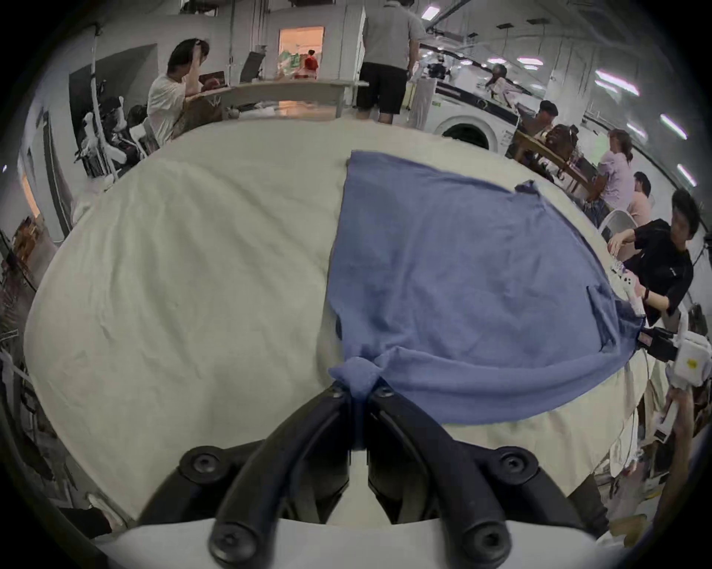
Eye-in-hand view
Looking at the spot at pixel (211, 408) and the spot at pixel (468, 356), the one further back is the spot at pixel (468, 356).
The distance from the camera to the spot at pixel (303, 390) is one hundred forty-three millimetres.
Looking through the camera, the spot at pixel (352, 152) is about three hundred fifty-two millimetres away.
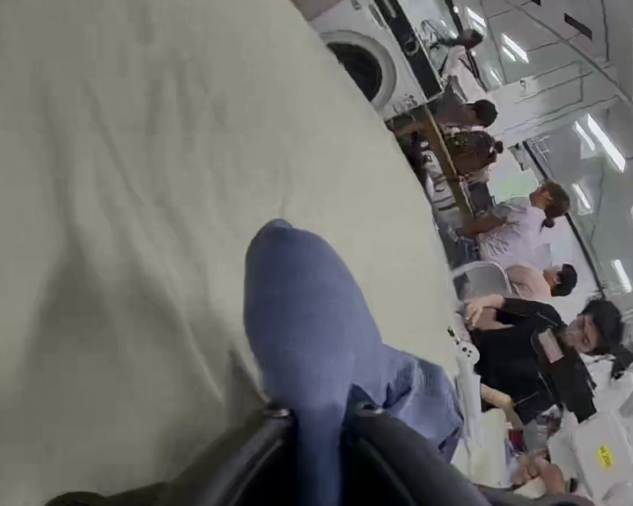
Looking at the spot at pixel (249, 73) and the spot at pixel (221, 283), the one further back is the spot at pixel (249, 73).
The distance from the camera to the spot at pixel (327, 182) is four hundred thirty-one millimetres.
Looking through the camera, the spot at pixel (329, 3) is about one thousand nineteen millimetres away.
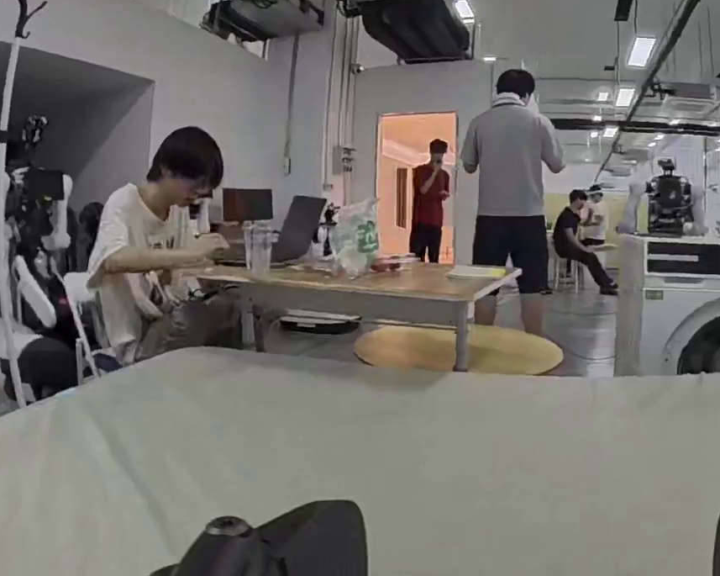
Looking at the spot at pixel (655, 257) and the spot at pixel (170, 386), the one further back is the spot at pixel (655, 257).
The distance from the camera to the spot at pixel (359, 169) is six thousand five hundred eighty-seven millimetres.
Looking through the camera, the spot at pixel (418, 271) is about one thousand three hundred thirty-seven millimetres away.
